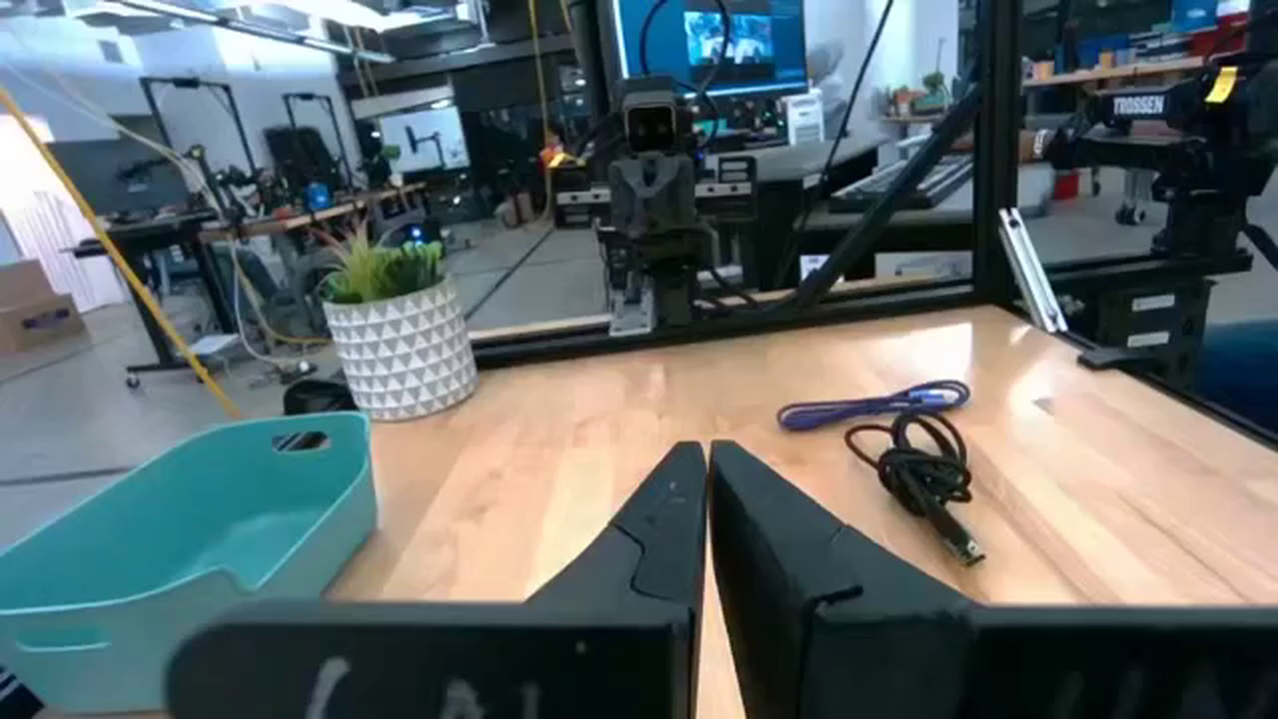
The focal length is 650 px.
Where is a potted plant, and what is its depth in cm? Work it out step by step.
Pixel: (392, 308)
Edge pixels: (374, 247), (422, 414)
Size in the image = √((422 - 374)² + (414 - 247)²) = 174 px
Actual size ≈ 17.2 cm
Depth = focal length × actual size / size in the image = 650 × 17.2 / 174 = 64.3 cm
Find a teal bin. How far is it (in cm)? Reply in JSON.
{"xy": [232, 526], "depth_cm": 46.9}
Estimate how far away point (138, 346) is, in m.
4.919
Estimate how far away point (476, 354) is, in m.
0.771
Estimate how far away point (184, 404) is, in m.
3.605
